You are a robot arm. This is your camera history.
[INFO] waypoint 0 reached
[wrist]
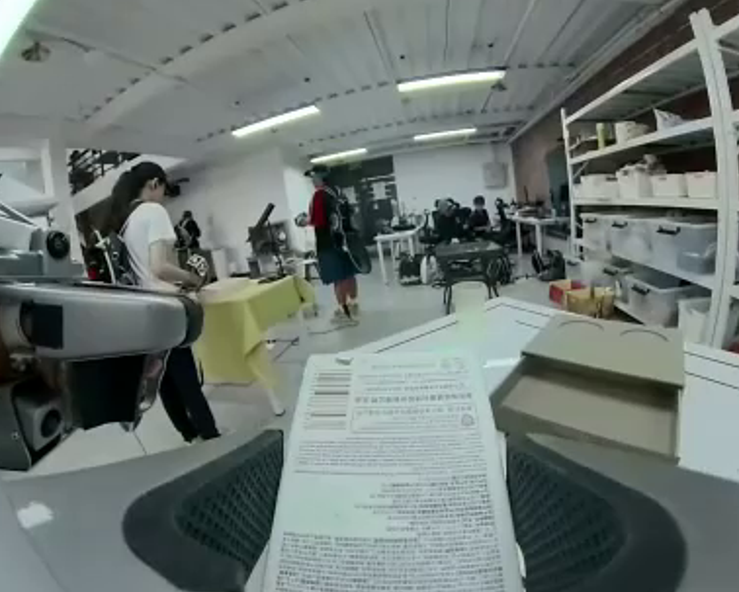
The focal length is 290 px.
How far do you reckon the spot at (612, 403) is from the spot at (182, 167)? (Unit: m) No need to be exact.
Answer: ~6.3 m
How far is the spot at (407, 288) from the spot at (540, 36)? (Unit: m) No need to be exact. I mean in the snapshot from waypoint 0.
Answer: ~3.6 m
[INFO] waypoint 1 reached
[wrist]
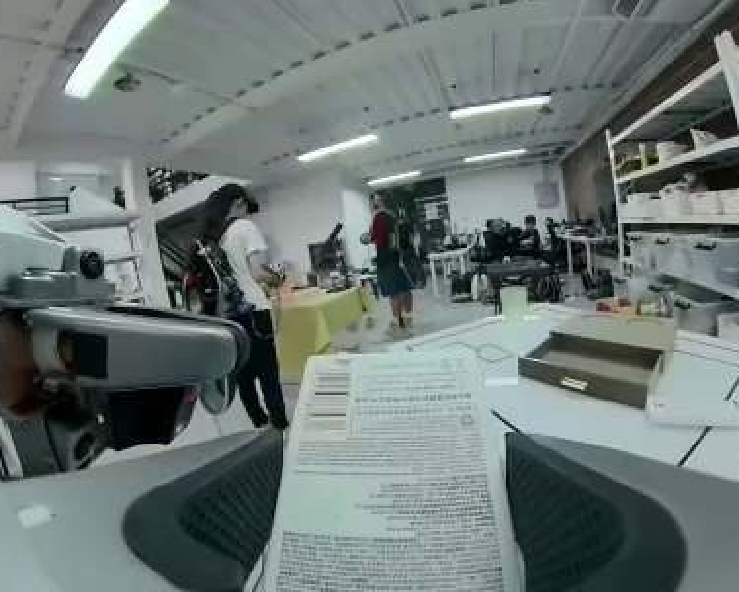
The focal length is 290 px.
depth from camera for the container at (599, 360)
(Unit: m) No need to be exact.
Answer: ~0.5 m
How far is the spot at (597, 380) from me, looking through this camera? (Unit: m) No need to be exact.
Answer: ~0.4 m
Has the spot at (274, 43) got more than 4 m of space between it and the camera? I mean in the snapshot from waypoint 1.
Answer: Nope
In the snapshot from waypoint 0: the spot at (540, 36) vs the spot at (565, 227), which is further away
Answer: The spot at (565, 227)
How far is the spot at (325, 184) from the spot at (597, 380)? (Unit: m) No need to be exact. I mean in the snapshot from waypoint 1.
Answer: ~5.5 m
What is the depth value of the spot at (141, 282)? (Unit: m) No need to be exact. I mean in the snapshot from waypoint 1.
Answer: ~3.1 m
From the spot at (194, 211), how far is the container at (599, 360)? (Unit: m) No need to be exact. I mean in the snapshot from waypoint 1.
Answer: ~6.8 m
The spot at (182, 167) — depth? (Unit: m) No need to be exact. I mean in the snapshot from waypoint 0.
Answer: ~4.7 m
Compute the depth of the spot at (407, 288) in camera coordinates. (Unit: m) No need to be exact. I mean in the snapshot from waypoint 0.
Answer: ~4.2 m
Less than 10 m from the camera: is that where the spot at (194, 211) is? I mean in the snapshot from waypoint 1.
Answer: Yep
